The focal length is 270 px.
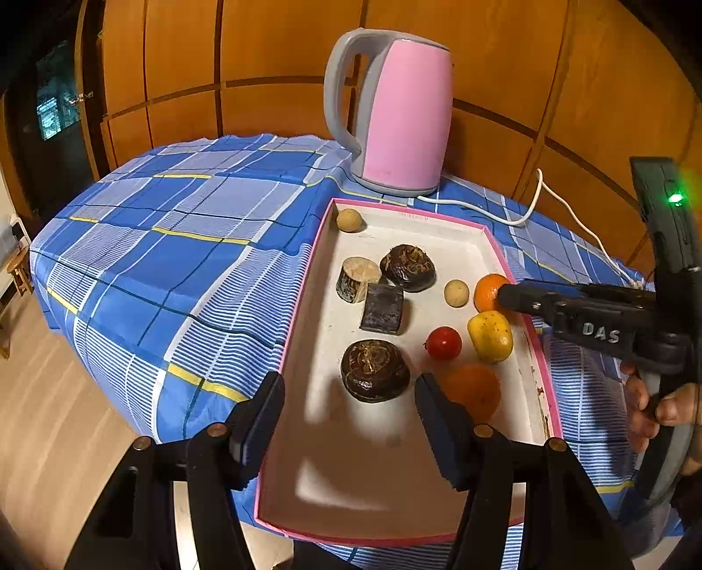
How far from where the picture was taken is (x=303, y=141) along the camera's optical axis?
0.514 metres

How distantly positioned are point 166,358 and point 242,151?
0.499 meters

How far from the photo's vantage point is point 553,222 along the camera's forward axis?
16.58 inches

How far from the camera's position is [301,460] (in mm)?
140

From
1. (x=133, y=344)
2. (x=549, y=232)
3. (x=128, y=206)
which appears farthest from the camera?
(x=549, y=232)

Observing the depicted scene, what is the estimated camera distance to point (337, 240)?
0.281 m

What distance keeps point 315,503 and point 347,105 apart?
0.632 metres

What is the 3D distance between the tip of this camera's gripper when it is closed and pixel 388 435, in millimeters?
59

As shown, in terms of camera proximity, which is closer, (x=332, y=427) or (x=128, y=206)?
(x=332, y=427)

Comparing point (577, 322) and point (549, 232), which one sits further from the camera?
point (549, 232)

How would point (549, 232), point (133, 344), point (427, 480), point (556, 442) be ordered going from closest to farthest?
point (556, 442)
point (427, 480)
point (133, 344)
point (549, 232)

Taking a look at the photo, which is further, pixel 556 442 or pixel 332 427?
pixel 332 427

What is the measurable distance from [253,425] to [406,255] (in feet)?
0.640

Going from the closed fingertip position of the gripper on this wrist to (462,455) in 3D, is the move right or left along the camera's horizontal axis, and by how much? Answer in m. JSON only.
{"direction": "right", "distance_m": 0.034}

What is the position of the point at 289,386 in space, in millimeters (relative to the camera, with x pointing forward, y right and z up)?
(162, -37, -51)

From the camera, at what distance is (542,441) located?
0.459ft

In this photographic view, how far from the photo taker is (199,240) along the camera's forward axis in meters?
0.273

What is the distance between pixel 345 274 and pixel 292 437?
0.127m

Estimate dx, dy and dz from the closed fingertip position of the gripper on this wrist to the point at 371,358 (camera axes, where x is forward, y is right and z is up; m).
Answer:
(0.034, 0.014, 0.002)

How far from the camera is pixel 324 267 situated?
0.246m

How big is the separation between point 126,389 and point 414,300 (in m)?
0.267

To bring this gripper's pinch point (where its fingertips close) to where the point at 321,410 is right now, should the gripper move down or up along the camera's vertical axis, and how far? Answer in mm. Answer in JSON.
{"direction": "down", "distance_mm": 32}

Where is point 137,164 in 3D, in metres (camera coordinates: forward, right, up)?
(0.477, -0.566, 0.379)

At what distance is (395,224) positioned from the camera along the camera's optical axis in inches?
11.87

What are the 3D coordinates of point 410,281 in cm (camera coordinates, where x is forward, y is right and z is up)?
(22.8, 5.3, 2.1)

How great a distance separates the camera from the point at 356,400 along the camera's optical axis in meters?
0.170

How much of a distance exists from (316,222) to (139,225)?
0.891 feet
